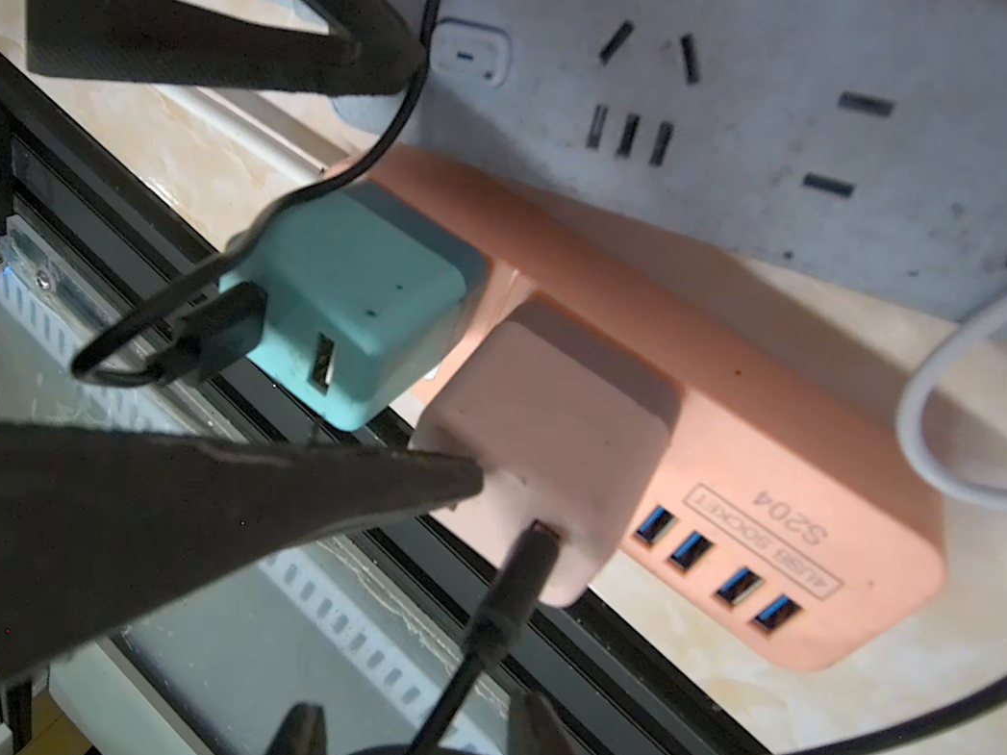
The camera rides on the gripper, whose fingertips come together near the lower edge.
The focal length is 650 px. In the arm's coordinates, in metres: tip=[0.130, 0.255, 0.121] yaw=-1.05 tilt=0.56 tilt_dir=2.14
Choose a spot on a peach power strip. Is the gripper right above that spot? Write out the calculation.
Peach power strip: pixel (790, 518)
Going straight down, the gripper lands at: (431, 724)
Gap right in the picture ~ 0.041 m
Gap up in the picture ~ -0.001 m
Picture right, in the arm's axes = (cos(yaw), sin(yaw)) = (cos(-1.05), sin(-1.05)) = (0.498, -0.867)
Picture up, in the arm's axes = (-sin(yaw), cos(yaw)) = (0.867, 0.498)
Move = gap right * picture right + gap up * picture up = 0.041 * (0.498, -0.867) + (-0.001) * (0.867, 0.498) = (0.020, -0.036) m
Goal = tip + move = (0.130, 0.255) + (0.020, -0.036) = (0.150, 0.219) m
Distance to move = sqrt(0.020**2 + (-0.036)**2) = 0.041 m
Lined up (within 0.02 m)? 0.041 >= 0.02, so no
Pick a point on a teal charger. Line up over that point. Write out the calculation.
Teal charger: pixel (372, 282)
Going straight down, the gripper lands at: (431, 724)
Gap right in the picture ~ -0.041 m
Gap up in the picture ~ 0.044 m
Picture right, in the arm's axes = (cos(yaw), sin(yaw)) = (cos(-1.05), sin(-1.05)) = (0.498, -0.867)
Picture up, in the arm's axes = (-sin(yaw), cos(yaw)) = (0.867, 0.498)
Move = gap right * picture right + gap up * picture up = -0.041 * (0.498, -0.867) + 0.044 * (0.867, 0.498) = (0.018, 0.057) m
Goal = tip + move = (0.130, 0.255) + (0.018, 0.057) = (0.148, 0.312) m
Distance to move = sqrt(0.018**2 + 0.057**2) = 0.060 m
Already lined up (within 0.02 m)? 0.060 >= 0.02, so no
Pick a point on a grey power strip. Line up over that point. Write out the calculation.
Grey power strip: pixel (886, 138)
Going straight down, the gripper lands at: (431, 724)
Gap right in the picture ~ 0.038 m
Gap up in the picture ~ 0.072 m
Picture right, in the arm's axes = (cos(yaw), sin(yaw)) = (cos(-1.05), sin(-1.05)) = (0.498, -0.867)
Picture up, in the arm's axes = (-sin(yaw), cos(yaw)) = (0.867, 0.498)
Move = gap right * picture right + gap up * picture up = 0.038 * (0.498, -0.867) + 0.072 * (0.867, 0.498) = (0.081, 0.003) m
Goal = tip + move = (0.130, 0.255) + (0.081, 0.003) = (0.211, 0.258) m
Distance to move = sqrt(0.081**2 + 0.003**2) = 0.081 m
Already lined up (within 0.02 m)? 0.081 >= 0.02, so no
